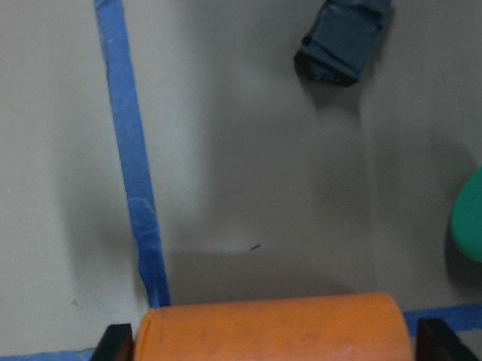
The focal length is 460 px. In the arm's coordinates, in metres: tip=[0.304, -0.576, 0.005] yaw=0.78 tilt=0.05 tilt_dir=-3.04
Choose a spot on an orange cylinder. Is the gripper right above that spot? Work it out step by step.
Orange cylinder: pixel (317, 349)
Where the gripper would land: (270, 332)
Gap right in the picture ~ 0.012 m
Gap up in the picture ~ 0.008 m (measured in the arm's xy plane; from this camera angle, the point appears below the landing spot)
Picture right, in the arm's axes = (cos(yaw), sin(yaw)) = (cos(0.78), sin(0.78)) = (0.711, 0.703)
Picture up, in the arm's axes = (-sin(yaw), cos(yaw)) = (-0.703, 0.711)
Move = gap right * picture right + gap up * picture up = 0.012 * (0.711, 0.703) + 0.008 * (-0.703, 0.711) = (0.003, 0.014) m
Target = tip + move = (0.304, -0.576) + (0.003, 0.014) = (0.307, -0.562) m
Length of the move = sqrt(0.003**2 + 0.014**2) = 0.014 m
Lined up (within 0.02 m)? 0.014 < 0.02, so yes
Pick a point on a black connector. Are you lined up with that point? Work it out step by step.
Black connector: pixel (337, 46)
Where the gripper would land: (270, 332)
Gap right in the picture ~ 0.021 m
Gap up in the picture ~ 0.095 m
Picture right, in the arm's axes = (cos(yaw), sin(yaw)) = (cos(0.78), sin(0.78)) = (0.711, 0.703)
Picture up, in the arm's axes = (-sin(yaw), cos(yaw)) = (-0.703, 0.711)
Move = gap right * picture right + gap up * picture up = 0.021 * (0.711, 0.703) + 0.095 * (-0.703, 0.711) = (-0.052, 0.082) m
Target = tip + move = (0.304, -0.576) + (-0.052, 0.082) = (0.252, -0.494) m
Length of the move = sqrt((-0.052)**2 + 0.082**2) = 0.097 m
Lined up (within 0.02 m)? 0.097 >= 0.02, so no
